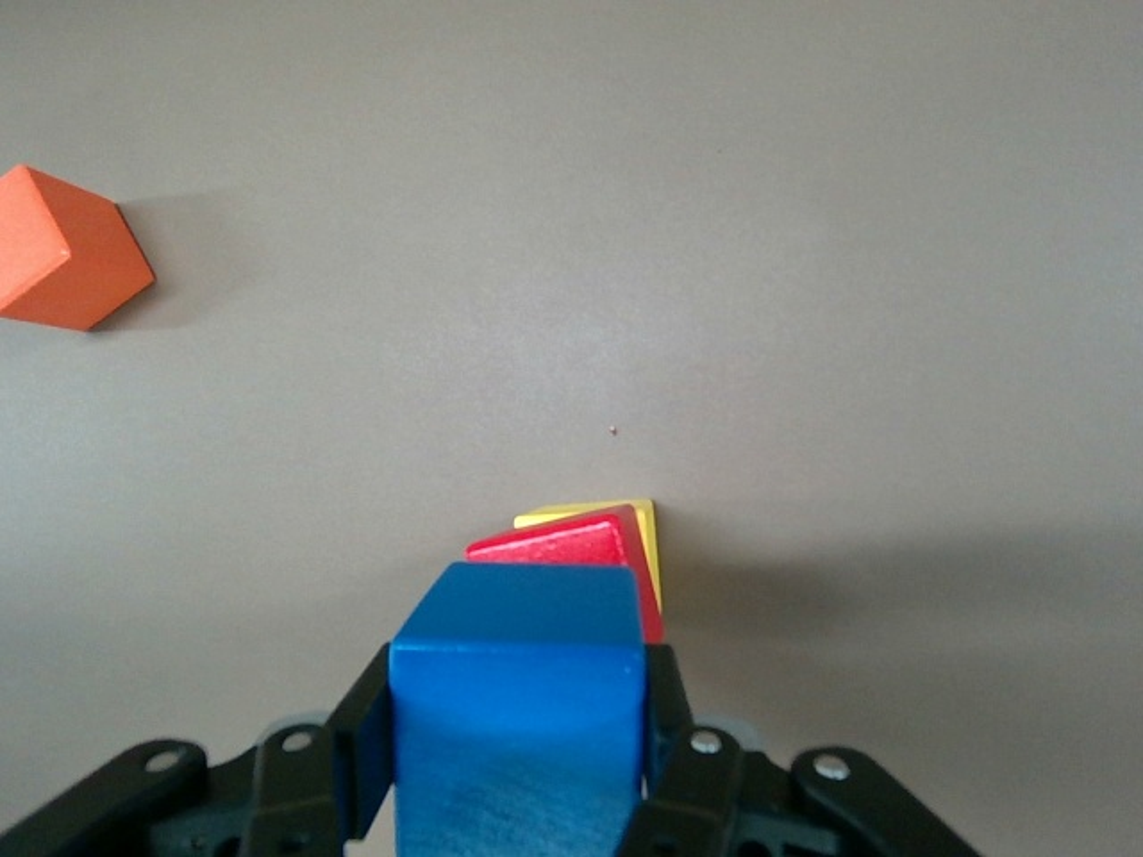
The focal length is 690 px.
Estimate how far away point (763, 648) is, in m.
0.29
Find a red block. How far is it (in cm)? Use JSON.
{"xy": [600, 536], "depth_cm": 21.2}
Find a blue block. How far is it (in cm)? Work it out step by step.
Pixel: (518, 665)
Edge pixels: (393, 709), (642, 709)
Span in the image = 642 - 393 = 249 px
Real span ≈ 4.9 cm
Depth = focal length · real span / span in the image = 690 · 4.9 / 249 = 13.6 cm
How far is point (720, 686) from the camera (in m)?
0.29
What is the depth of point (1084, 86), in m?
0.27
